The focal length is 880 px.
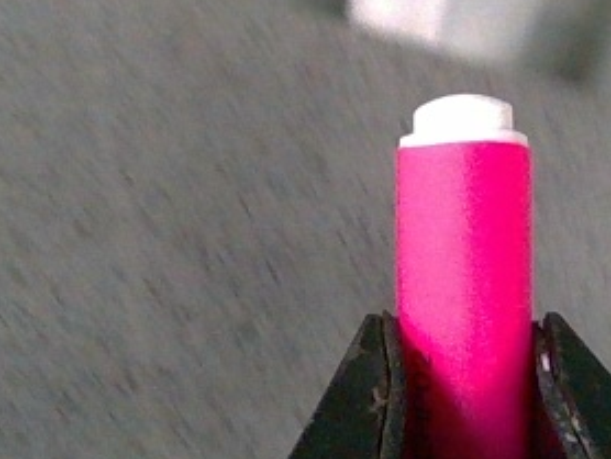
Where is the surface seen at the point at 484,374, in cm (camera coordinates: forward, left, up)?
(8.7, -1.8, -1.4)

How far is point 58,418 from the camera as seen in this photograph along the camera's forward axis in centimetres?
22.6

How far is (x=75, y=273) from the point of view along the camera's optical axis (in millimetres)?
250

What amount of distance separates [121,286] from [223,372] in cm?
3.9

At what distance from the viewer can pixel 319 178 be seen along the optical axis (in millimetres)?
274

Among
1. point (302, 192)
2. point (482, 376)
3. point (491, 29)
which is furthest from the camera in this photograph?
point (491, 29)

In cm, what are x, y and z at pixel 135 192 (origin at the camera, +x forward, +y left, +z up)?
(26.8, 5.1, 1.2)

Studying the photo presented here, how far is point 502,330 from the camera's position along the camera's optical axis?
0.087 meters

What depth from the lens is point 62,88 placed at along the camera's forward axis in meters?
0.289

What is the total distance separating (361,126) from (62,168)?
0.095 meters

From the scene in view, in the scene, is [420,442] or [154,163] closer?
[420,442]

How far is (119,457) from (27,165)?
98 mm

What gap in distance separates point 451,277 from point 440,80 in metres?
0.224

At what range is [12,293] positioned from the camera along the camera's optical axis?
0.245 metres

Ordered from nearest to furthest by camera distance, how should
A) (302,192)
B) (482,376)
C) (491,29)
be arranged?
(482,376)
(302,192)
(491,29)

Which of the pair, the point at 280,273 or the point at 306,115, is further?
the point at 306,115

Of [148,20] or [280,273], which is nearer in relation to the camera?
[280,273]

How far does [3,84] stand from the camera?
28.9cm

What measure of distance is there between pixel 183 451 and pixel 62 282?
0.060m

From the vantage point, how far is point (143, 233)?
0.849ft

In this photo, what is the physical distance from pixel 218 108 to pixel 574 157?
11.9cm

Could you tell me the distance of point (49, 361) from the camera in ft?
0.769

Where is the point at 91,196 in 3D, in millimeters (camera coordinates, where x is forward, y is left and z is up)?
(265, 63, 10)
